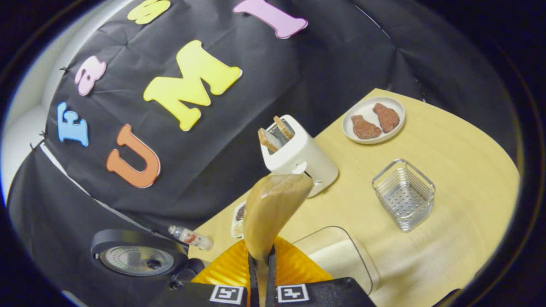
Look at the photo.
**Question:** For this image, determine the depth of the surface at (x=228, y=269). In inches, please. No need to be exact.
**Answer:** approximately 3 in

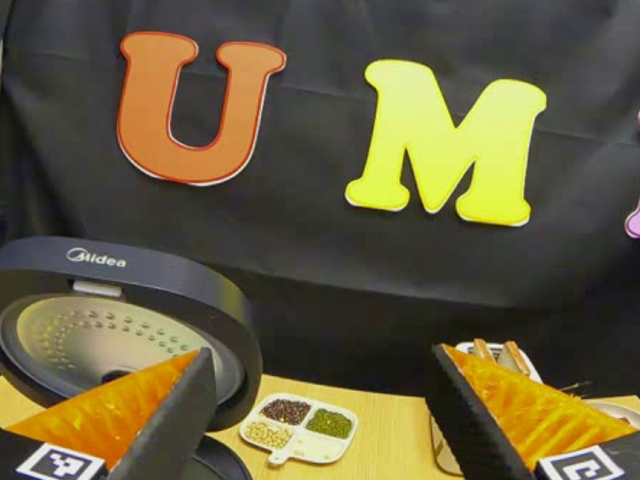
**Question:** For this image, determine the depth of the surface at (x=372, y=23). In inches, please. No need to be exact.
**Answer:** approximately 28 in

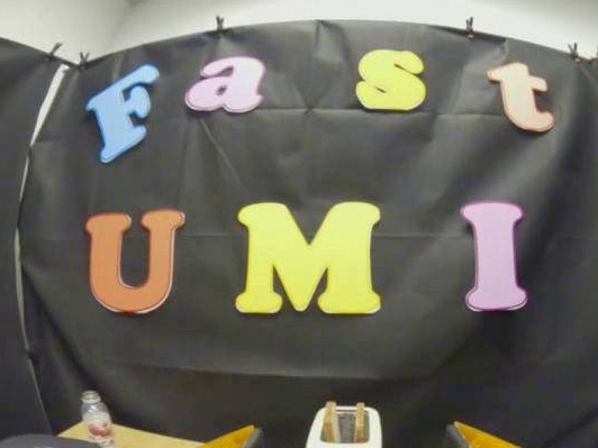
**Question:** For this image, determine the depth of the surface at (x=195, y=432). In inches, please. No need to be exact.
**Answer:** approximately 31 in

